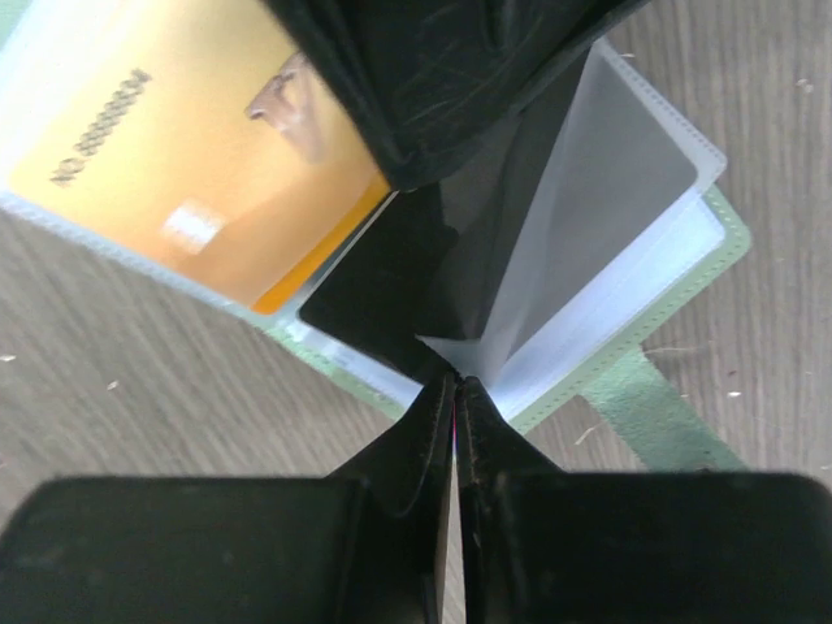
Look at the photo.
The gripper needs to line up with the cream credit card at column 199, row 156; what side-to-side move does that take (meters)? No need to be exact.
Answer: Left by 0.05 m
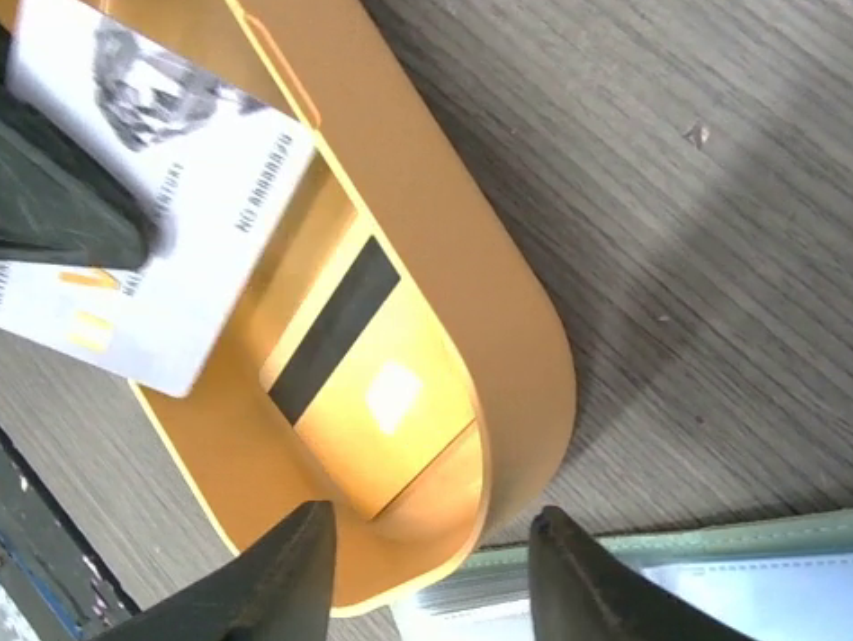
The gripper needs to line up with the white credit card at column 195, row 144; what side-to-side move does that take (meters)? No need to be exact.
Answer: Left by 0.05 m
